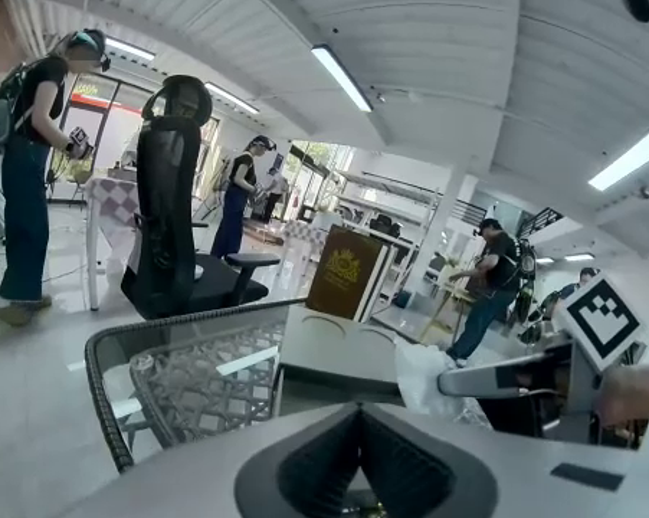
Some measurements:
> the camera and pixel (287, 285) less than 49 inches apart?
No
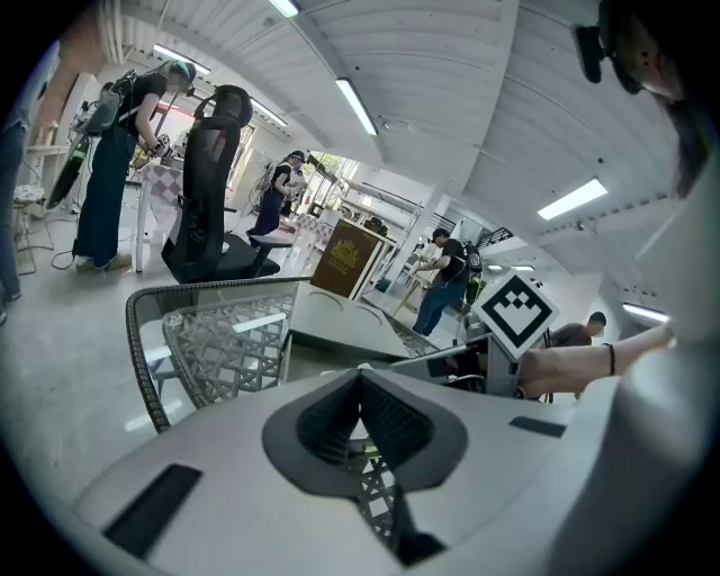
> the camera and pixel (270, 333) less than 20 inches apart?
Yes
